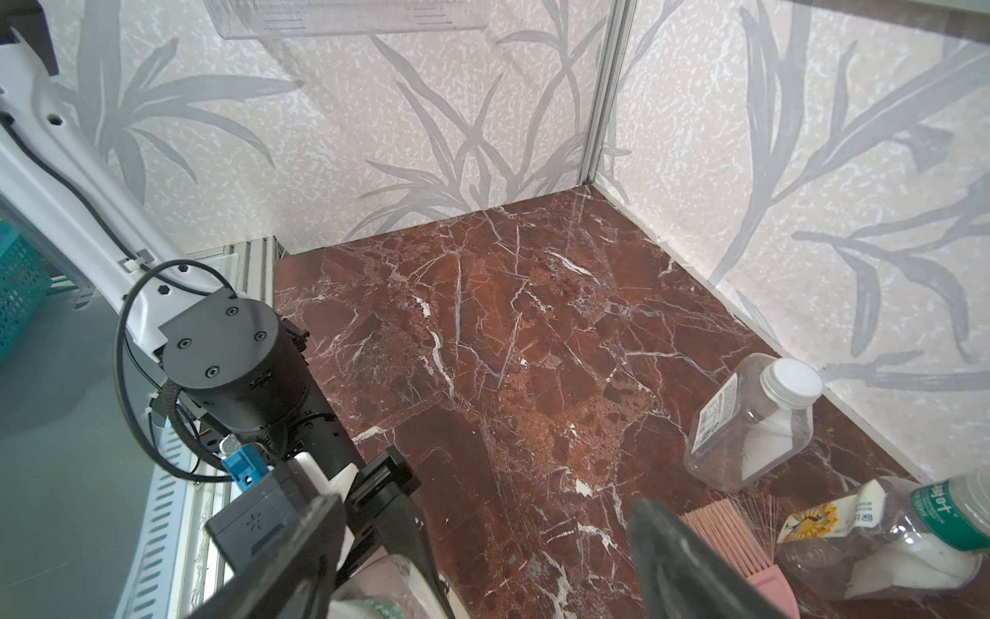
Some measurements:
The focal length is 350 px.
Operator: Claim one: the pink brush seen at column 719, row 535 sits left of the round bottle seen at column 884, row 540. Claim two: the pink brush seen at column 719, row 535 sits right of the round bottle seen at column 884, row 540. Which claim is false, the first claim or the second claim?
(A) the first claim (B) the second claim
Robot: (B) the second claim
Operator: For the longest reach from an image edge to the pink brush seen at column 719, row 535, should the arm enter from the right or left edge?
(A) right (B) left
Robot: (B) left
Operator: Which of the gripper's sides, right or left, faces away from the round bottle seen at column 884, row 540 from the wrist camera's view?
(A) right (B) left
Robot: (B) left
